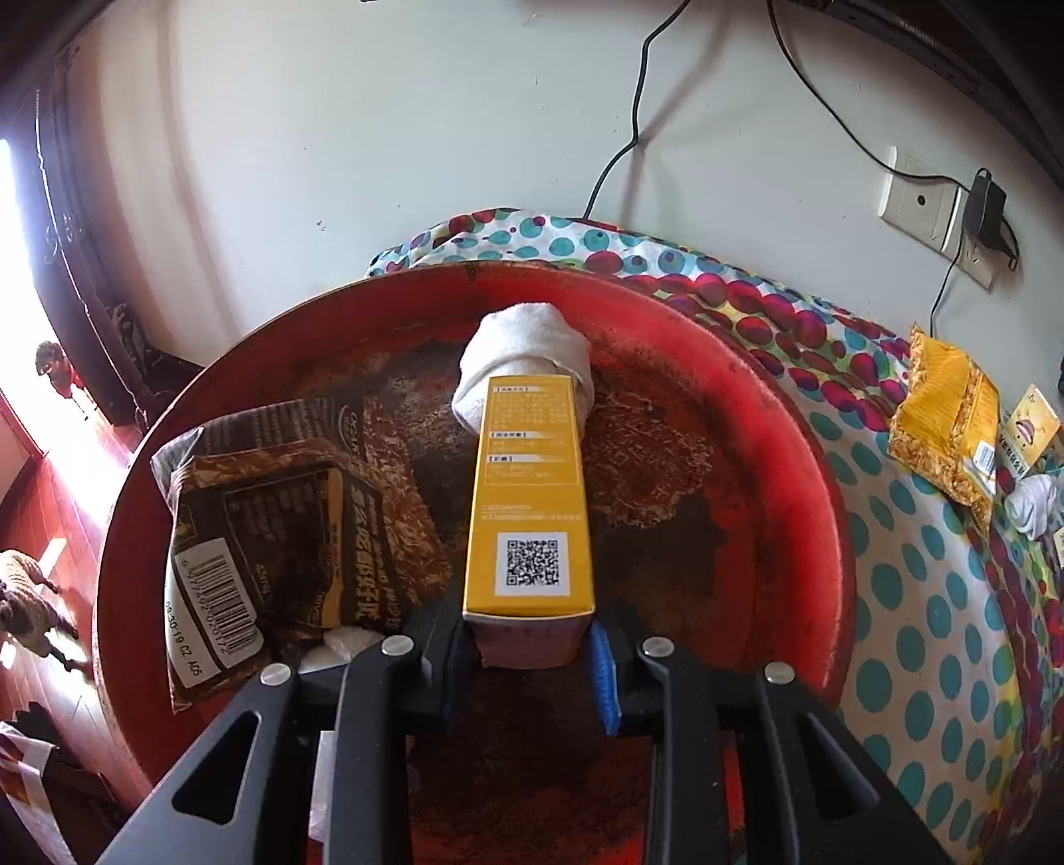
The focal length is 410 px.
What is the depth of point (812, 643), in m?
0.097
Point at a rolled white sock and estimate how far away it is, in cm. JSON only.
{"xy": [526, 347], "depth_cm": 15.9}
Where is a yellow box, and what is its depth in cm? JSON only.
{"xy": [529, 493], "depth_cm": 10.6}
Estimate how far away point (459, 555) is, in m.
0.153
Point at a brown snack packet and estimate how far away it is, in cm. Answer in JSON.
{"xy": [278, 505], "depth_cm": 10.5}
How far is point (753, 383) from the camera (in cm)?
16.8
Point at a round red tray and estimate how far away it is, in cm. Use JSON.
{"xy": [817, 505], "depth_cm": 12.6}
